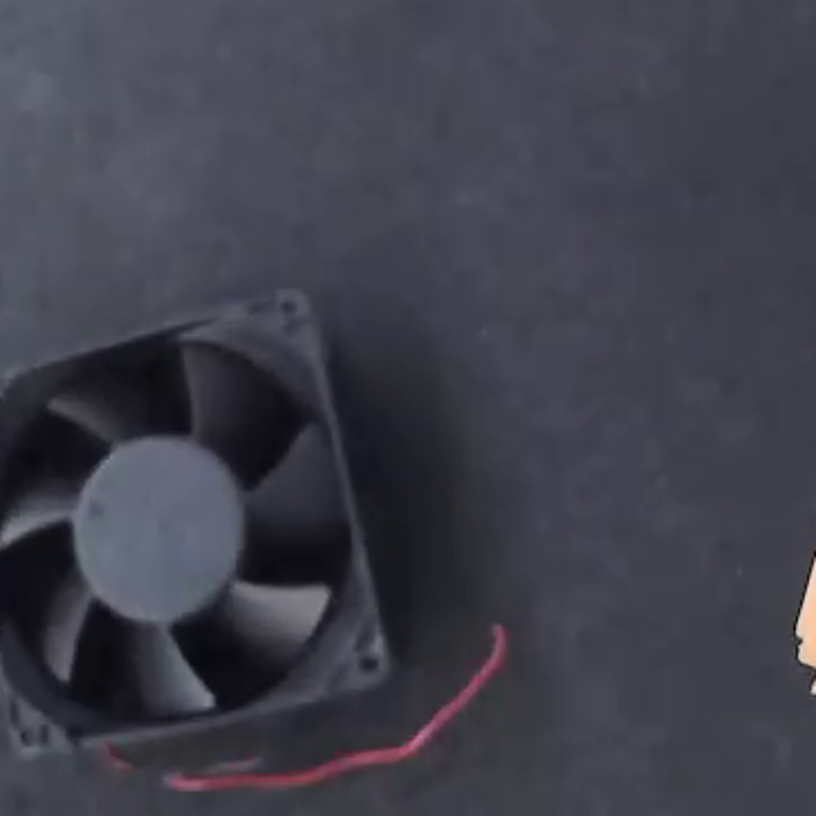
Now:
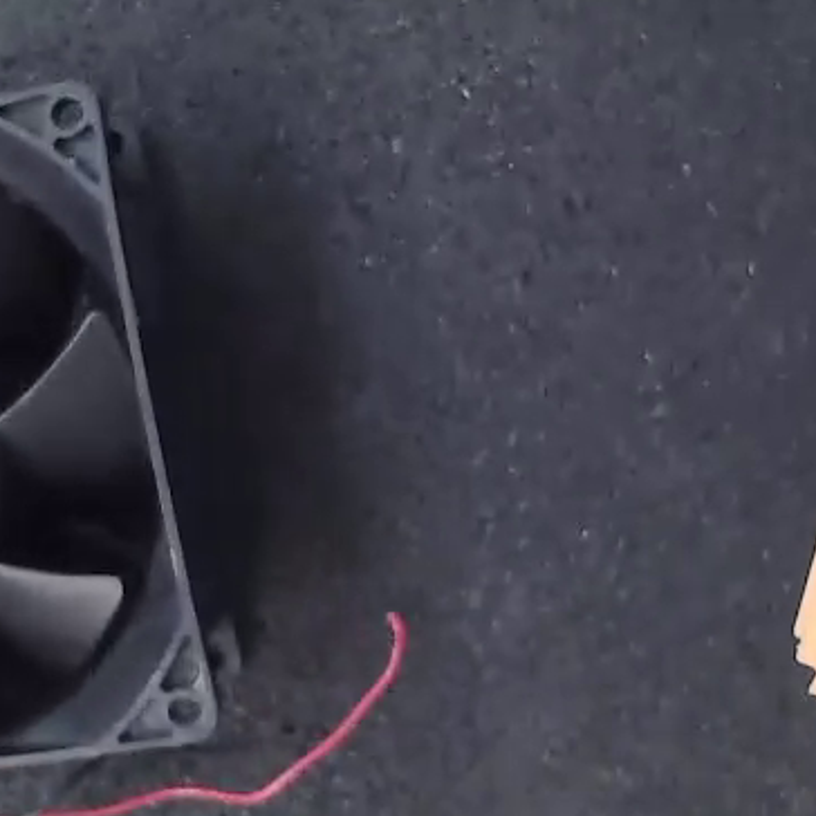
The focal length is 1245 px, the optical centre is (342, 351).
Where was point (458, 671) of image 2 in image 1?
[545, 661]
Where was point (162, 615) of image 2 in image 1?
[355, 605]
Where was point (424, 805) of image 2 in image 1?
[527, 756]
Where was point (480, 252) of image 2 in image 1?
[544, 394]
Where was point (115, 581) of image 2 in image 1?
[325, 588]
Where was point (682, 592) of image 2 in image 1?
[689, 601]
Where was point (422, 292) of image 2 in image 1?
[509, 421]
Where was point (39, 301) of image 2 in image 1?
[272, 427]
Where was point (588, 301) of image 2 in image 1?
[614, 419]
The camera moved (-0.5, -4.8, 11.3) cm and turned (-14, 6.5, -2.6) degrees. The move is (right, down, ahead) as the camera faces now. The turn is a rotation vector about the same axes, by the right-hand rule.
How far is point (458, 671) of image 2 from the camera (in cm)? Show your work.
Match in image 1: (545, 661)
Lens distortion: too large to triangulate
Depth by eye ≈ 19.5 cm
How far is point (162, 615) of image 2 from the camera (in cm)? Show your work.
Match in image 1: (355, 605)
Lens distortion: too large to triangulate
Depth by eye ≈ 16.8 cm
